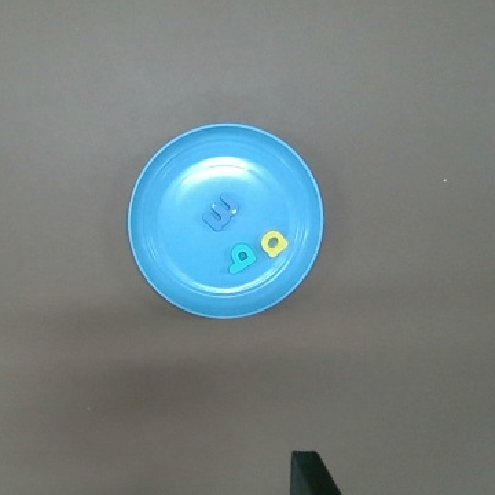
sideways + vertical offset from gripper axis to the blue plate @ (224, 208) 67 millimeters to the right, then 83 millimeters up
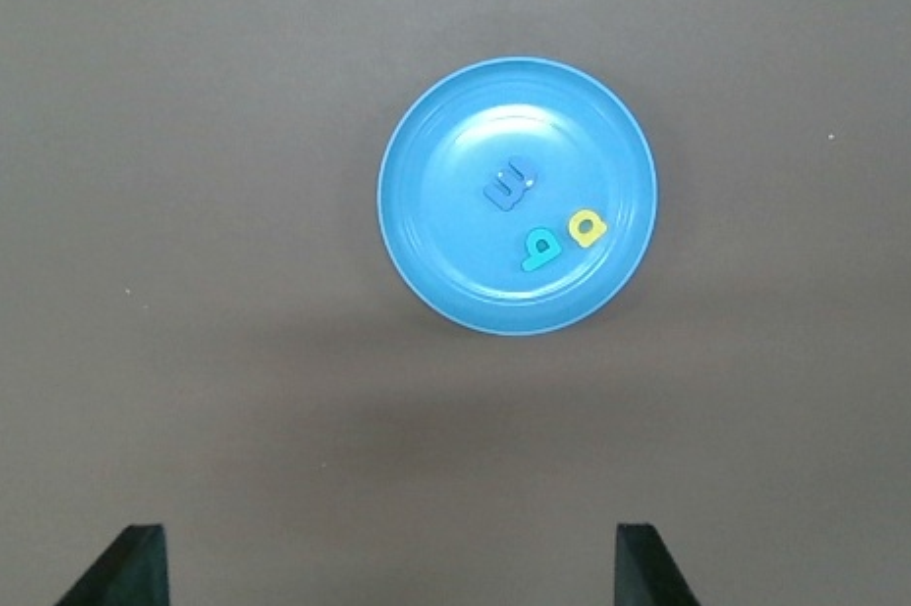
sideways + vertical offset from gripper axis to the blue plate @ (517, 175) 64 millimeters to the right, then 84 millimeters up
